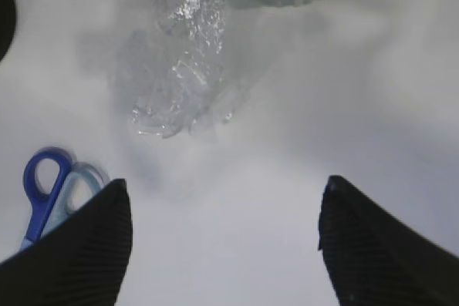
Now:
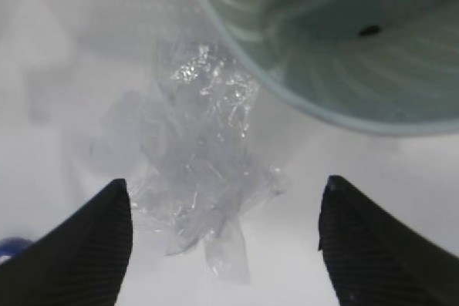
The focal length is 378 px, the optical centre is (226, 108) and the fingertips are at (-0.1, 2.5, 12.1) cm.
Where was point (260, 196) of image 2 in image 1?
[231, 95]
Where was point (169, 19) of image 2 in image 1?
out of view
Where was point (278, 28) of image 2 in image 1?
out of view
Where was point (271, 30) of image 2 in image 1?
out of view
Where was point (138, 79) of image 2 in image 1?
[143, 20]
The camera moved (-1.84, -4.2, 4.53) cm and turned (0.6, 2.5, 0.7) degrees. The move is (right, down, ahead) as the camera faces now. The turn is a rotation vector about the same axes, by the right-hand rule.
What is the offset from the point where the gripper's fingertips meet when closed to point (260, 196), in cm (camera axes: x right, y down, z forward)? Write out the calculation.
In image 1: (231, 95)
Lens distortion: small
Corrected for the turn = (231, 95) rotated by (-0.6, -2.5, -0.7) degrees = (214, 99)
Shift in y = 99 - 196 = -97 px
Pixels from centre = 99 - 108 = -9 px
Depth = (focal length × move down - pixels from centre × move ahead) / shift = (378 × (-4.2) - (-9) × 4.53) / (-97) = (-1587.6 - (-40.77)) / (-97) = -1546.83 / (-97) = 15.9 cm
Right of the camera = (x - centre x) × depth / focal length = (260 - 226) × 15.9 / 378 = 1.4 cm
Down from the camera = (y - centre y) × depth / focal length = (196 - 108) × 15.9 / 378 = 3.7 cm
Offset = (right, down, depth) - fingertips = (1.4, 3.7, 15.9) - (-0.1, 2.5, 12.1) = (1.5, 1.2, 3.8) cm
If I closed now, would that point be between the fingertips? no
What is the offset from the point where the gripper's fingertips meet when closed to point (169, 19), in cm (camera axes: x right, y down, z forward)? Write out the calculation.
In image 1: out of view, so can't triangulate
Depth by eye ≈ 15.6 cm
Right of the camera = (x - centre x) × depth / focal length = (169 - 226) × 15.6 / 378 = -2.4 cm
Down from the camera = (y - centre y) × depth / focal length = (19 - 108) × 15.6 / 378 = -3.7 cm
Offset = (right, down, depth) - fingertips = (-2.4, -3.7, 15.6) - (-0.1, 2.5, 12.1) = (-2.3, -6.2, 3.5) cm
If I closed now, would that point be between the fingertips? no
